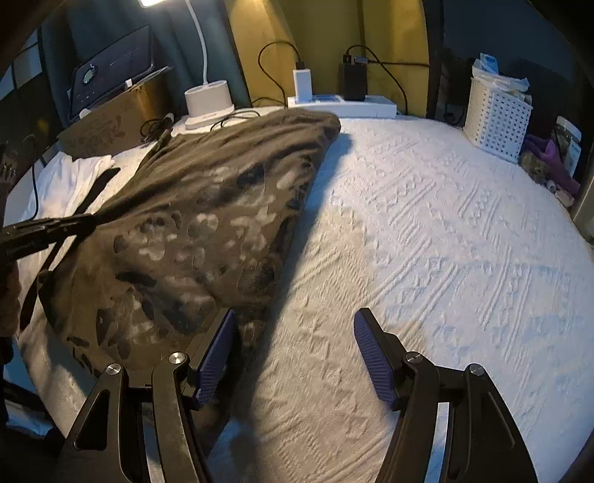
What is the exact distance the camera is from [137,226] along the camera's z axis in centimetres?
15.5

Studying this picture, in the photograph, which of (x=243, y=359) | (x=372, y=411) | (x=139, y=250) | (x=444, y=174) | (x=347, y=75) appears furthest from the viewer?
(x=347, y=75)

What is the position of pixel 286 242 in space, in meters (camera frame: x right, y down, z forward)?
(-0.006, -0.008, 0.153)

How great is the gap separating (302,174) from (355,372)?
0.156 m

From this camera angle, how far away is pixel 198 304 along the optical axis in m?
0.126

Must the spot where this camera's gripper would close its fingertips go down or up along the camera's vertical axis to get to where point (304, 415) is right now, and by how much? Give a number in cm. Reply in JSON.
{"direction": "down", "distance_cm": 4.5}

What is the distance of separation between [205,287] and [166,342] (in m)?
0.043

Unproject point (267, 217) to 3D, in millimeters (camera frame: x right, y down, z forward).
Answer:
(-19, -26, 159)

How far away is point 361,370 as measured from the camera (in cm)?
10.7

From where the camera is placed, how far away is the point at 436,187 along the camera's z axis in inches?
7.65

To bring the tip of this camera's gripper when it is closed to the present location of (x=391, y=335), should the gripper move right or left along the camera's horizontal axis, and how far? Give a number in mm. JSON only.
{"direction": "right", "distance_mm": 41}

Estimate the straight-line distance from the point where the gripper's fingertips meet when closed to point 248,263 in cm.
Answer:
4.4

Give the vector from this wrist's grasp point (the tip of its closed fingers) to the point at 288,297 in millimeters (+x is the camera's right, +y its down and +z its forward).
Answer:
(-5, -10, 10)

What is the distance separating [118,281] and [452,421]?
0.672 ft

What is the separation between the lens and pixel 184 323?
0.121 meters

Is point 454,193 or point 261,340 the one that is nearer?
point 261,340

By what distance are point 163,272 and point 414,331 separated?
16.3cm

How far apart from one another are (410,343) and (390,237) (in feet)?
0.263

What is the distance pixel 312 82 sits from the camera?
0.330 meters

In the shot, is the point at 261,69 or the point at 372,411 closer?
the point at 372,411

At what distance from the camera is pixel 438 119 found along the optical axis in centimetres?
31.4

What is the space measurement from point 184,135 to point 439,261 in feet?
1.151

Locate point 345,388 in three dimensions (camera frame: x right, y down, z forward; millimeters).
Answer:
(26, 69, 102)

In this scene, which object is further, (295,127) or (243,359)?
(295,127)

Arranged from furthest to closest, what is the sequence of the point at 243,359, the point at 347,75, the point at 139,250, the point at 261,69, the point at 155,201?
the point at 261,69 > the point at 347,75 > the point at 155,201 > the point at 139,250 > the point at 243,359

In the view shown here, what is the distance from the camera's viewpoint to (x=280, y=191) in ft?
0.574

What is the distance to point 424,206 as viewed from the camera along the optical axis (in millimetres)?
178
